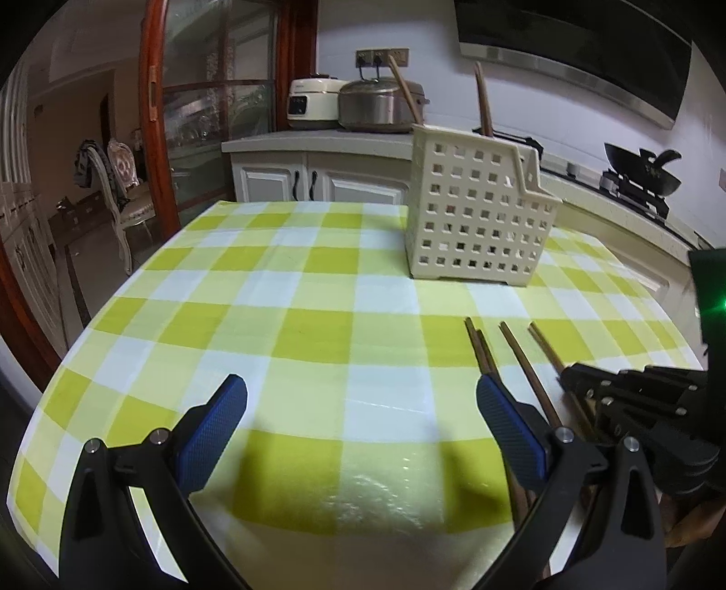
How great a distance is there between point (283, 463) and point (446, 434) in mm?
97

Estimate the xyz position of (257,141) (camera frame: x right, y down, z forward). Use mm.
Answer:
(-338, -512, 761)

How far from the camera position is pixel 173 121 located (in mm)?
715

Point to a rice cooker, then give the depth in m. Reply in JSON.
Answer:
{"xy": [313, 105], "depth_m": 0.866}

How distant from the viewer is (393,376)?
187 millimetres

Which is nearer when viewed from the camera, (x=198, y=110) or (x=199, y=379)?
(x=199, y=379)

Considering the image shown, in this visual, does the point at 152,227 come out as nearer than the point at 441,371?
No

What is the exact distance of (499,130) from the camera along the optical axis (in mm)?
871

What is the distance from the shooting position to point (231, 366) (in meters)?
0.185

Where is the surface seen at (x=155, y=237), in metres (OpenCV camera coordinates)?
(-1.801, -0.537, 1.920)

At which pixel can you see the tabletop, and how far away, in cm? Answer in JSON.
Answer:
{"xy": [318, 291], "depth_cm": 26.1}

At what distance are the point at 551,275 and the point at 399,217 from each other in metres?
0.242

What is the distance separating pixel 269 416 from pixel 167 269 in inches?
9.93

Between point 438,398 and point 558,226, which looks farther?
point 558,226

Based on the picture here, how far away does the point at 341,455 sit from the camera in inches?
5.51

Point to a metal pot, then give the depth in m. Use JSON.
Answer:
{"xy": [381, 107], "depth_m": 0.732}

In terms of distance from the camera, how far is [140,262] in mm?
1686

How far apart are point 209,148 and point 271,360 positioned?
1167 mm

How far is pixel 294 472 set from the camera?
13.0 centimetres

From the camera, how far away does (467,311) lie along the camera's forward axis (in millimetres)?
245
